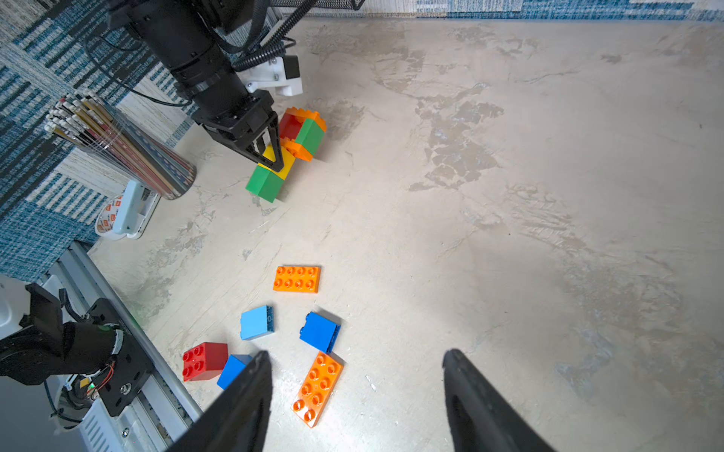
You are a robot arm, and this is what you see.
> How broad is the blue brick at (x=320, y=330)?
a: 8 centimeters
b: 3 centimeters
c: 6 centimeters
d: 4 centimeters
d
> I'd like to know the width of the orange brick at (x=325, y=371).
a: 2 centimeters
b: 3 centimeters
b
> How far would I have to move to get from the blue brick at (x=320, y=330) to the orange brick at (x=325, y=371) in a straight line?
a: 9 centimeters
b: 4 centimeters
b
